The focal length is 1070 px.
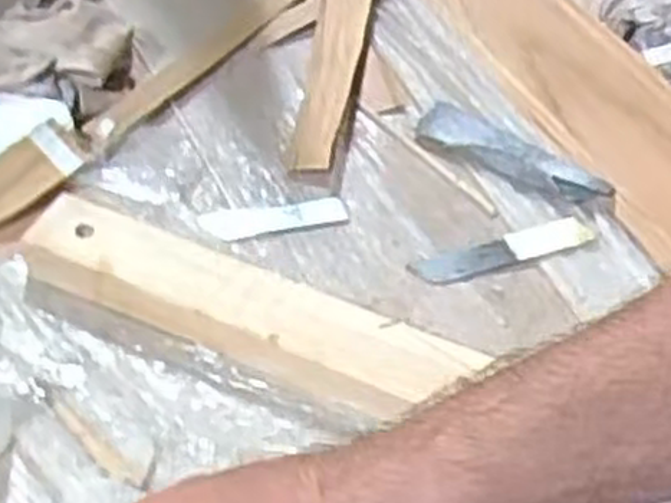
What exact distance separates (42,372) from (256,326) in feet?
0.345

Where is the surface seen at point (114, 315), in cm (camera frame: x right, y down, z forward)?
(-11.1, 3.2, 54.0)

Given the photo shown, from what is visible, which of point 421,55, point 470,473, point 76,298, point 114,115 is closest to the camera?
point 470,473

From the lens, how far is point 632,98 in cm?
62.5

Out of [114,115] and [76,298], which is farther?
[114,115]

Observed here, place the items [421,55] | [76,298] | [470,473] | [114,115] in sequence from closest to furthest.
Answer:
[470,473]
[76,298]
[114,115]
[421,55]

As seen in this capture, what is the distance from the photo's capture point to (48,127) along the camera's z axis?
594 mm

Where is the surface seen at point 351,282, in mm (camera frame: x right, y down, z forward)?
(8, 16, 560)

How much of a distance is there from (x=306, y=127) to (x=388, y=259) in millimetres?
115

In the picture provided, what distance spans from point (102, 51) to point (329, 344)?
25.3 centimetres

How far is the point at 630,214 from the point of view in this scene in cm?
59.7

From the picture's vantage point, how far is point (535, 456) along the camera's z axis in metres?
0.344

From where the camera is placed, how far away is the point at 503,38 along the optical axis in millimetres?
692

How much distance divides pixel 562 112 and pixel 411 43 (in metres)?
0.118

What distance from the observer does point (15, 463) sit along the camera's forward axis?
479mm

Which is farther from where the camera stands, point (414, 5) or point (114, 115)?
point (414, 5)

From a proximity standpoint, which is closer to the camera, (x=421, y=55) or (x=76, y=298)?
(x=76, y=298)

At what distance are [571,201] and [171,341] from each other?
23.6 cm

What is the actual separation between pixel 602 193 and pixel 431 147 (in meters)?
0.102

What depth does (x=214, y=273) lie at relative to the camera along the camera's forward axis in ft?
1.751

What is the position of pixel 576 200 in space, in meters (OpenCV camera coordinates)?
(0.135, -0.029, 0.602)

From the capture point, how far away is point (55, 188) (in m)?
0.581

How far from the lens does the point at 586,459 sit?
1.141 feet
